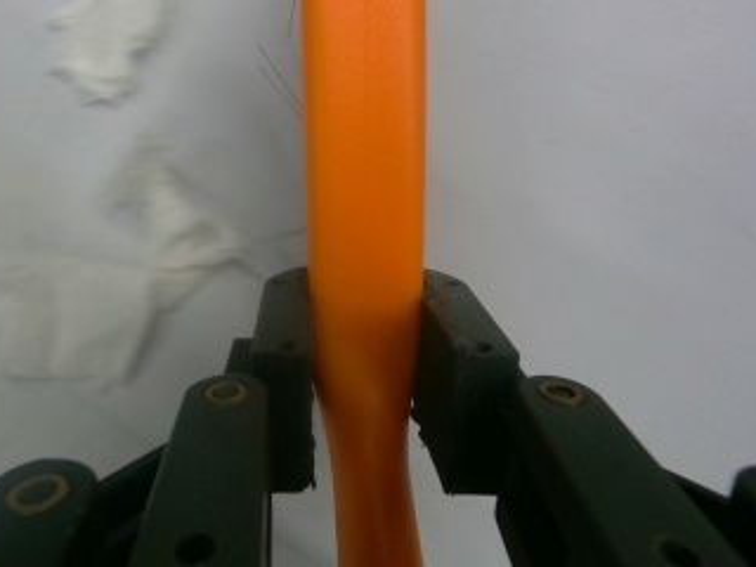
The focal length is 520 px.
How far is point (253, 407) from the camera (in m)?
0.069
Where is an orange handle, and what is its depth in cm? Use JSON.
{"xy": [362, 34], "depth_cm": 8.4}
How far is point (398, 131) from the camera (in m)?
0.086
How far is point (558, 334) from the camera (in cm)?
17.1
